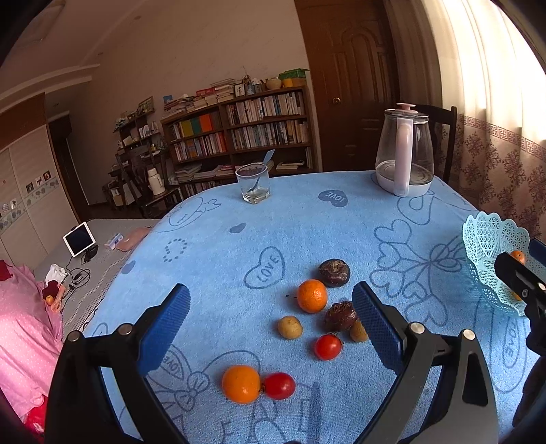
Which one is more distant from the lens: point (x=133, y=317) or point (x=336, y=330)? Point (x=133, y=317)
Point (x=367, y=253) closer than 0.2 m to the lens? No
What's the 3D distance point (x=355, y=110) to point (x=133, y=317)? Approx. 2.095 m
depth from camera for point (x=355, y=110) Approx. 1.636 m
